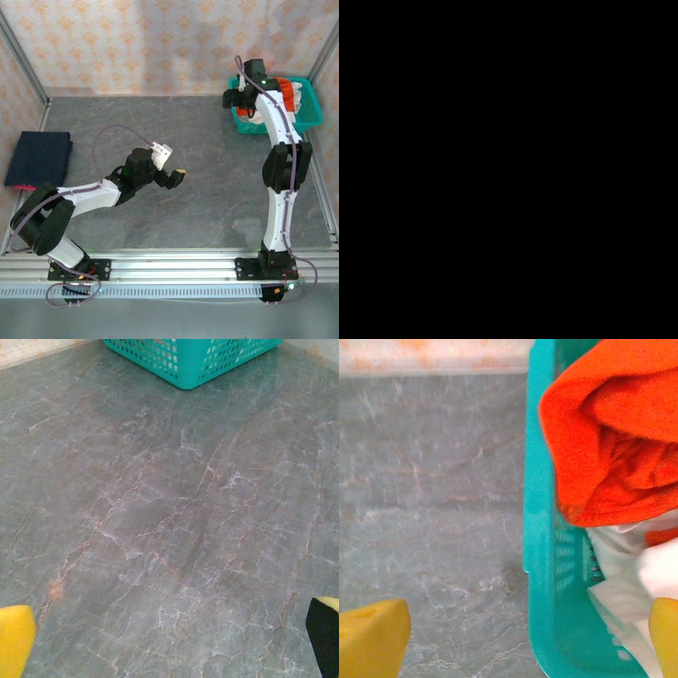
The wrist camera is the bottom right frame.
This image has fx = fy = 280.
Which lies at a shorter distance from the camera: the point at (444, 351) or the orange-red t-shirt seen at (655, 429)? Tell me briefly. Should be the orange-red t-shirt seen at (655, 429).
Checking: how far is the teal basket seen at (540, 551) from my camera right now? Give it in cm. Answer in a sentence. It's roughly 15.5 cm from the lens.
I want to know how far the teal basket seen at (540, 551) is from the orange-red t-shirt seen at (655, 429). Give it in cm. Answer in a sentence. It comes to 9.0 cm.
